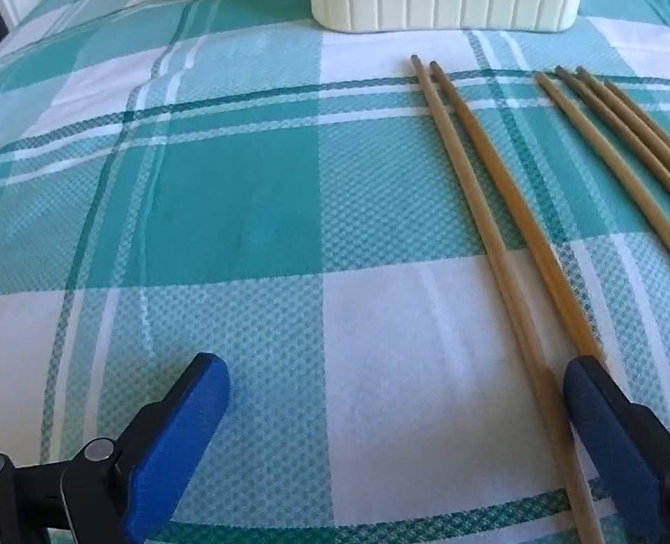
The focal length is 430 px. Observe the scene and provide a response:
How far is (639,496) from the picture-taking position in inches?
2.36

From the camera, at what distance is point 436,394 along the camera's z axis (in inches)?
4.40

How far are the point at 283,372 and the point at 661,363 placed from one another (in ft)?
0.38

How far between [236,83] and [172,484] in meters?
0.18

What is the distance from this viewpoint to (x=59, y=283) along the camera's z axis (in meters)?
0.14

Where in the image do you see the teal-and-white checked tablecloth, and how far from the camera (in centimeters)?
(153, 212), 15.7 centimeters

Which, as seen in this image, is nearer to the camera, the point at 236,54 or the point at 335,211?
the point at 335,211

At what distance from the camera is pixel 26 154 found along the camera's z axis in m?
0.19

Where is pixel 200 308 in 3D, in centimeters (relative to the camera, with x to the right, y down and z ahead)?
(-4.3, 1.2, 13.3)

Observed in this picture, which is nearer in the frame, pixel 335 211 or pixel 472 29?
pixel 335 211

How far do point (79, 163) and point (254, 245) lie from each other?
0.368ft

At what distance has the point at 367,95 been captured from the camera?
6.99 inches

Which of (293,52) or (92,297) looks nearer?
(92,297)

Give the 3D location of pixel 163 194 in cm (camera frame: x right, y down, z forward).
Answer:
(-6.9, -3.0, 16.1)

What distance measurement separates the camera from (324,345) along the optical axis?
0.404ft

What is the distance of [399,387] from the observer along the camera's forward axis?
0.11 metres

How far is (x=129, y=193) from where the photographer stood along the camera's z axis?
0.16 metres

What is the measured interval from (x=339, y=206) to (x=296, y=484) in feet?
0.30
